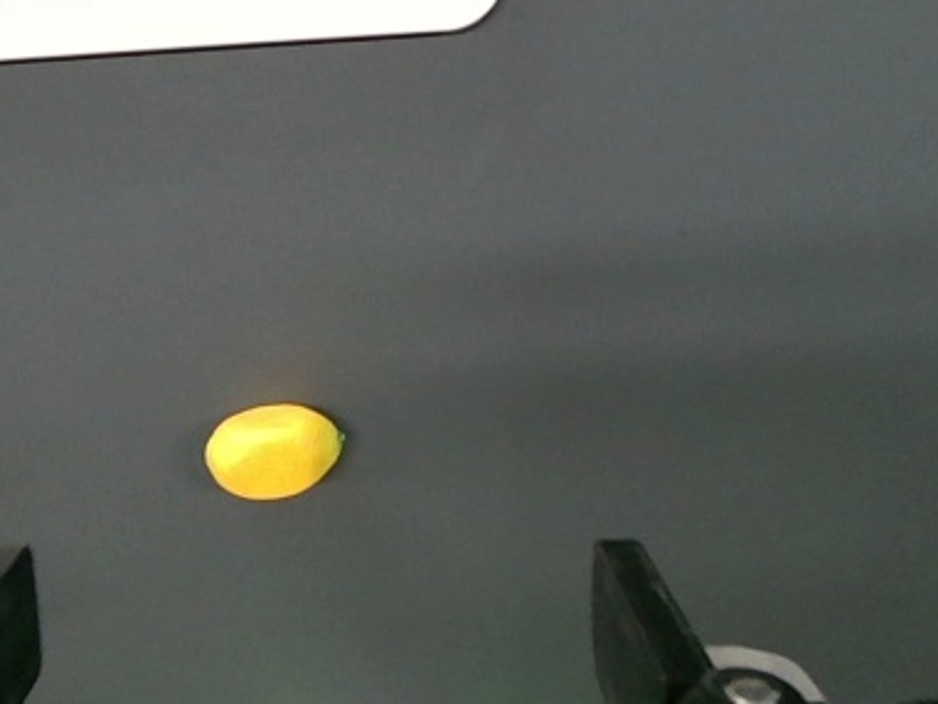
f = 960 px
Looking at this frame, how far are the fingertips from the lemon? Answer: 426 mm
